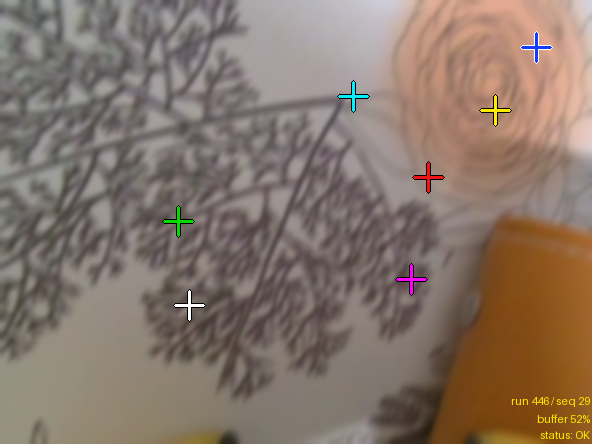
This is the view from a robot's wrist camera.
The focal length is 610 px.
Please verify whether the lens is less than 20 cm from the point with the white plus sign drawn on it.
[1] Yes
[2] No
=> [1]
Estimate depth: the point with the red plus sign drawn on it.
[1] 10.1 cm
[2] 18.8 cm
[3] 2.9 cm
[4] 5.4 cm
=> [1]
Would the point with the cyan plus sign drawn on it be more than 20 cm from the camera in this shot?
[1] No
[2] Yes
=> [1]
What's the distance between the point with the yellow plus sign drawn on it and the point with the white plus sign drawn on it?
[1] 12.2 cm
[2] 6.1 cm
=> [2]
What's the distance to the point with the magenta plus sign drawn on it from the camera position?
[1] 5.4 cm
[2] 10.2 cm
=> [2]
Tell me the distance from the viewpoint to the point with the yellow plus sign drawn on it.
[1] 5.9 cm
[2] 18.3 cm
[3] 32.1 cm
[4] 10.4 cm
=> [4]
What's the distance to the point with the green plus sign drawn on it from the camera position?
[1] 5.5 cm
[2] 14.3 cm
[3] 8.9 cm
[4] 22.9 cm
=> [3]
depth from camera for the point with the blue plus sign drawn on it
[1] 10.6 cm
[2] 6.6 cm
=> [1]
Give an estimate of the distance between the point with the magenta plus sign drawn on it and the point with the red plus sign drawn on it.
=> 1.7 cm.
